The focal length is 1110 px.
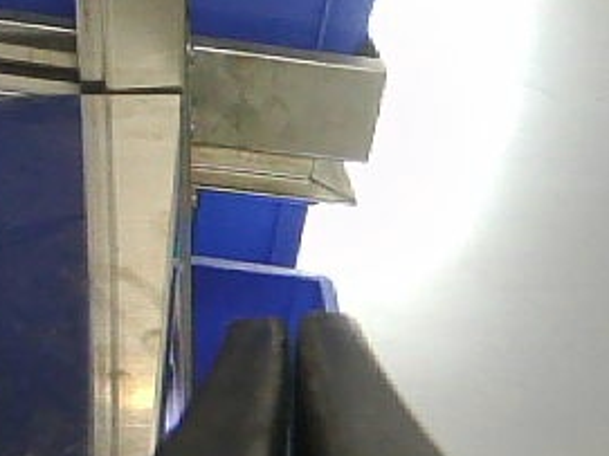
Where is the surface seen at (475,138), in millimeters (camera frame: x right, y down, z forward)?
(438, -231, 2837)

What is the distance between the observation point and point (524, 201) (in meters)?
2.562

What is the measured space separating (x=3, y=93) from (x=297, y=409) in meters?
0.594

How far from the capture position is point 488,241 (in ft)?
7.886

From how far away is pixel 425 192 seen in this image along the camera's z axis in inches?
101.91

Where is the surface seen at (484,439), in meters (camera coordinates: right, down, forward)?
(0.292, 0.342, 1.855)

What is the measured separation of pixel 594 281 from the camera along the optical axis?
89.35 inches

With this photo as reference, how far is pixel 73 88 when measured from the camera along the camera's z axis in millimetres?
665

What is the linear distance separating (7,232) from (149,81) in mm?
186

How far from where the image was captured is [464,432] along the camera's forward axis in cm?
187.2

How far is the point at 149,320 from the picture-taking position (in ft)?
1.430

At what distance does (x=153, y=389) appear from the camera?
39.6 centimetres

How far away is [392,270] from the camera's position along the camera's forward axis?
2.295m

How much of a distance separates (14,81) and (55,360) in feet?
0.987

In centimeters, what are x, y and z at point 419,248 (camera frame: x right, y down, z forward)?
(24.4, 4.2, 237.4)

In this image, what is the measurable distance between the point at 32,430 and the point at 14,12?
1.248 ft

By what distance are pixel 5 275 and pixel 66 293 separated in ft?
0.100

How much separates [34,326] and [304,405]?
0.345 meters
